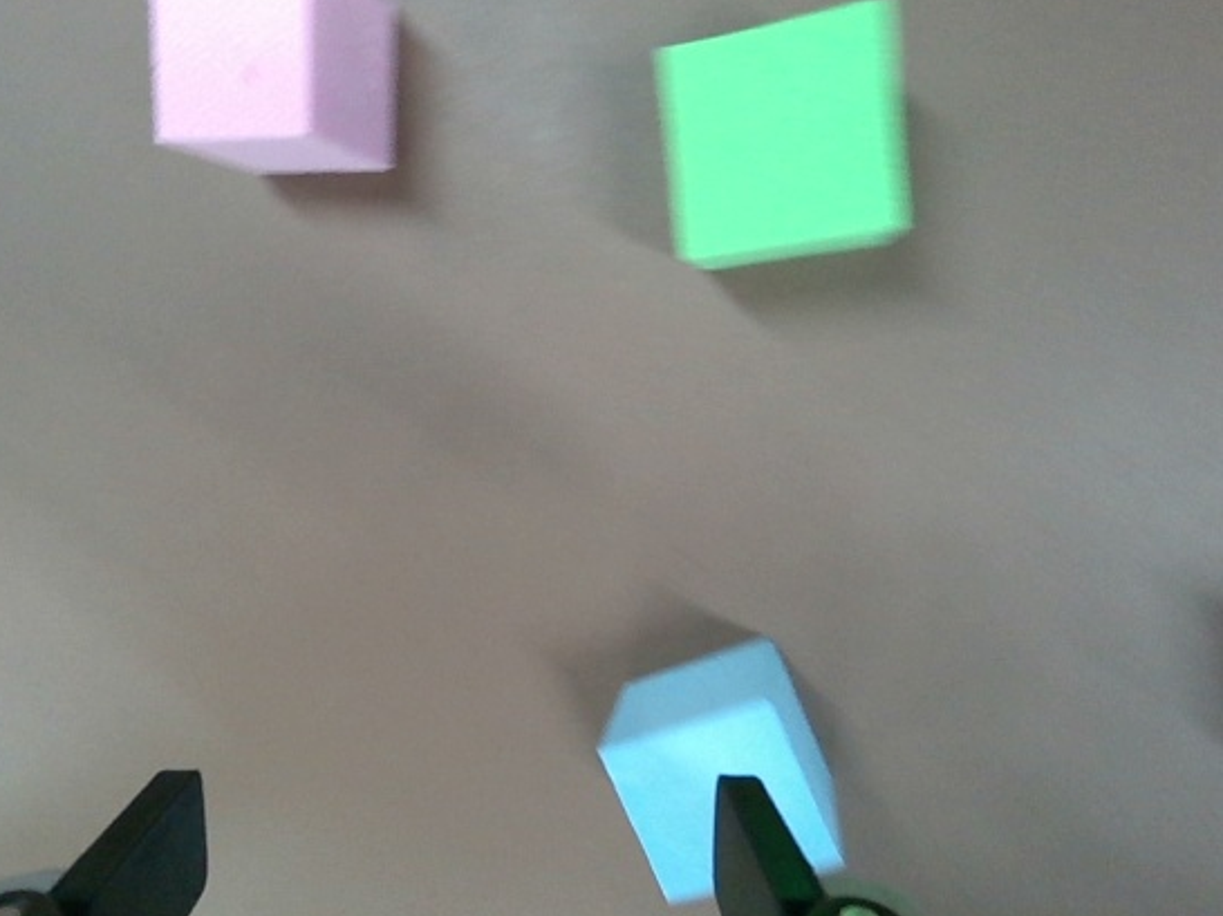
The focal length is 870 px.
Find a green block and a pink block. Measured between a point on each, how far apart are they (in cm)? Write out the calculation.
Green block: at (787, 131), depth ~ 24.2 cm
Pink block: at (267, 54), depth ~ 28.4 cm
Difference across the image ~ 16.3 cm
Depth difference = 28.4 - 24.2 = 4.2 cm
Straight-line distance = sqrt(difference across the image**2 + depth difference**2) = sqrt(16.3**2 + 4.2**2) = 16.8 cm
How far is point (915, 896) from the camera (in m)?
0.335
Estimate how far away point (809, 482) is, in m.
0.318
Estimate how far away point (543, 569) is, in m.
0.355
